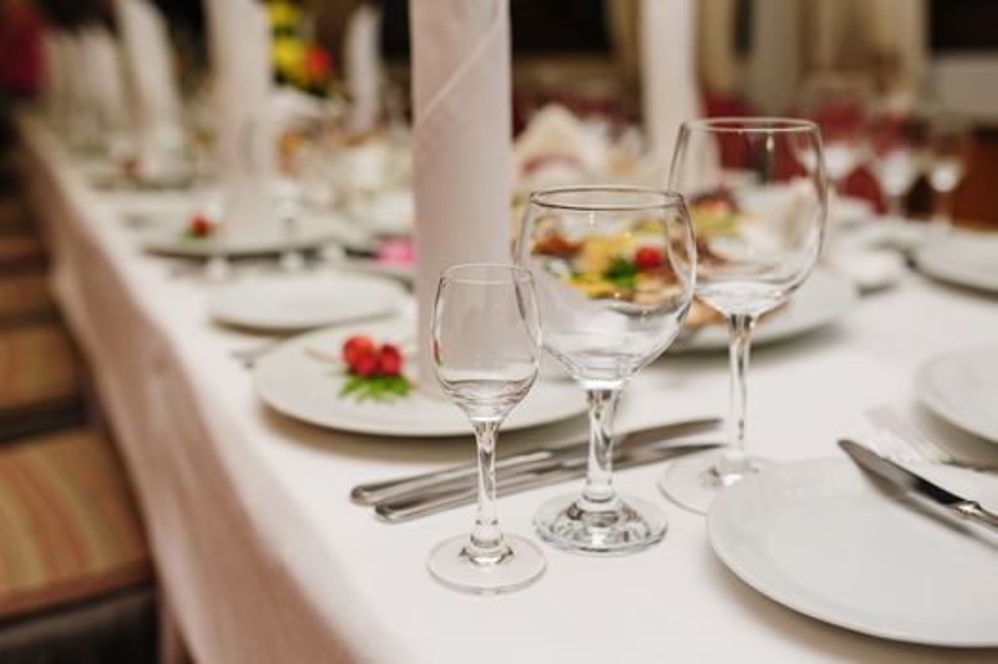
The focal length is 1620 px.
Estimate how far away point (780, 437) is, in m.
0.983
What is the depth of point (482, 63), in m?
0.997
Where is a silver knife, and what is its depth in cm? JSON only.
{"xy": [520, 460], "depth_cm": 92.6}
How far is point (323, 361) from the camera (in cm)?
109.2
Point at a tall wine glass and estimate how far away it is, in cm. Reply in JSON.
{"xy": [744, 251], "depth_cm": 93.3}
